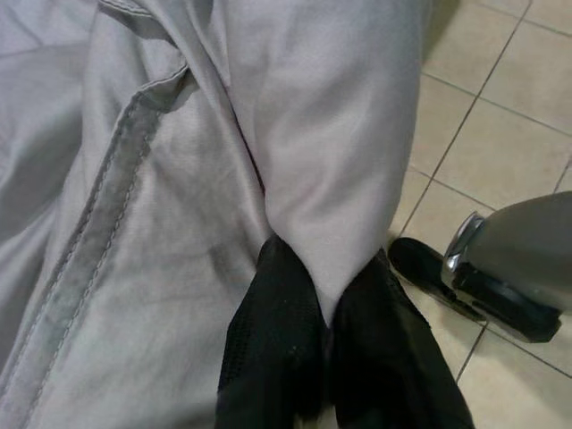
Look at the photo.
Find the depth of point 272,303.
[A] 9 cm
[B] 6 cm
[C] 4 cm
[D] 3 cm
Answer:
[B]
Which is farther from the spot the photo was taken from, point 331,247 or point 177,264?
[A] point 331,247
[B] point 177,264
Answer:
[B]
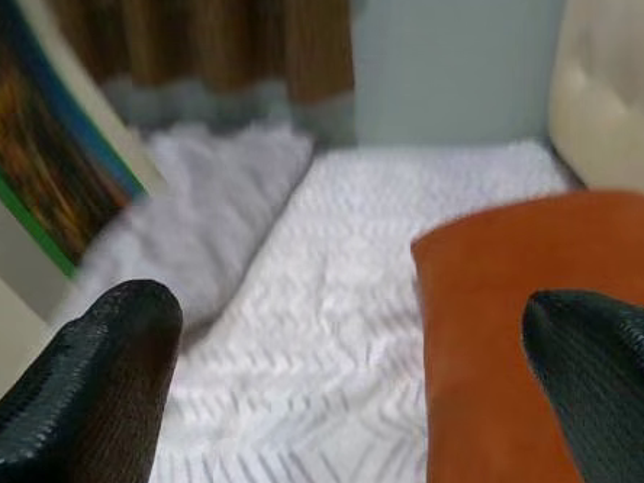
Find the depth of point 10,428.
[A] 9 cm
[B] 6 cm
Answer:
[B]
Which is farther from the spot the photo was taken from, point 415,332 or point 490,480?
[A] point 415,332
[B] point 490,480
Answer:
[A]
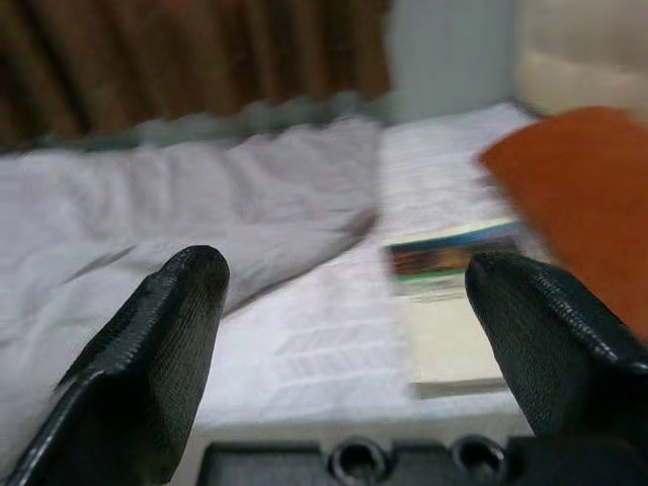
Find the depth of point 421,231.
[A] 143 cm
[B] 33 cm
[C] 298 cm
[D] 69 cm
Answer:
[D]
Which is farther from the spot the photo was taken from, point 272,64 or point 350,405?
[A] point 272,64
[B] point 350,405
Answer:
[A]
